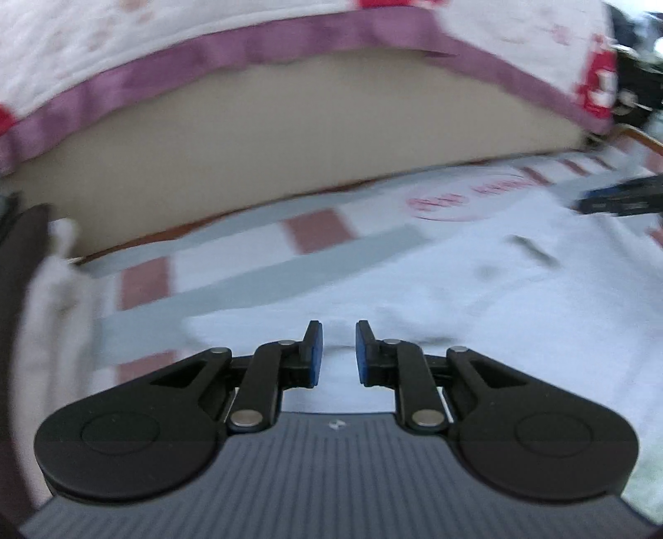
Query: Is the camera closer to point x=392, y=95 than to the pale blue garment at x=477, y=299? Answer in JSON.
Result: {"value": false}
Query: camera to point x=228, y=471 distance pls
In millimetres, please. Answer in JSON.
Result: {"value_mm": 46}
Query: Would point x=183, y=37 be more than 400 mm from the camera in this shot? Answer in JSON.
Result: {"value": false}
Query: Which is the far one, point x=254, y=401 or point x=525, y=153? Answer in JSON.
Result: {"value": "point x=525, y=153"}
Query: Tell me the distance from the viewpoint to point x=506, y=164. In millimetres, please. Answer in JSON.
Result: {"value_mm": 477}
Query: Guess how far point x=412, y=399 is from the lens. In millimetres, please. Answer in JSON.
Result: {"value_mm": 71}
